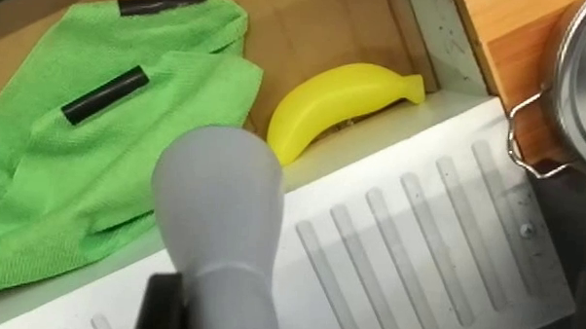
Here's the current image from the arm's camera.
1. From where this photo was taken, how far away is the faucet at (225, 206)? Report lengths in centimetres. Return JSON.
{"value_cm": 18.4}
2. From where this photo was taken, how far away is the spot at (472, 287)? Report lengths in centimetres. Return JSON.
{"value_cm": 35.5}
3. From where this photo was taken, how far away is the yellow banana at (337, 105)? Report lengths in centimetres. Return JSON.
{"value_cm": 40.8}
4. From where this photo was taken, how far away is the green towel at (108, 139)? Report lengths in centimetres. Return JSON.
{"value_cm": 39.9}
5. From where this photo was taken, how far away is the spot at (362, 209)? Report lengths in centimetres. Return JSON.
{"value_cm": 34.5}
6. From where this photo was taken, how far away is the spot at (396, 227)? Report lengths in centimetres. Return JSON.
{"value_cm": 34.8}
